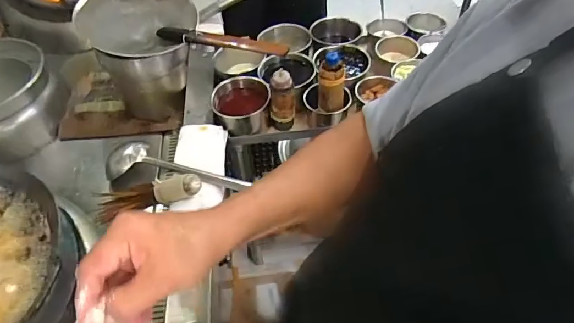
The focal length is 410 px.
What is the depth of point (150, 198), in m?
0.882
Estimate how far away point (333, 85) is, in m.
1.012
